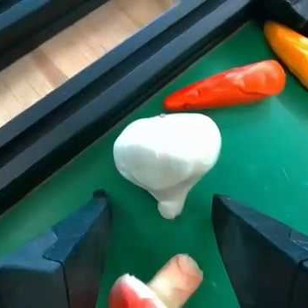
Query: Gripper vs the orange-red carrot at pixel (229,85) in the camera picture: move up or move down to point straight at it? Format: JSON
Result: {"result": "up"}
Query: Gripper vs the white garlic bulb at pixel (167,158) in the camera picture: move up or move down to point straight at it? Format: JSON
Result: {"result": "up"}
Query: What's the forward offset of the orange-red carrot at pixel (229,85) from the fingertips along the tool axis in mm? Format: JSON
Result: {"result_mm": 25}
Query: To center the gripper on the orange-red carrot at pixel (229,85), go left or right? Format: JSON
Result: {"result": "right"}
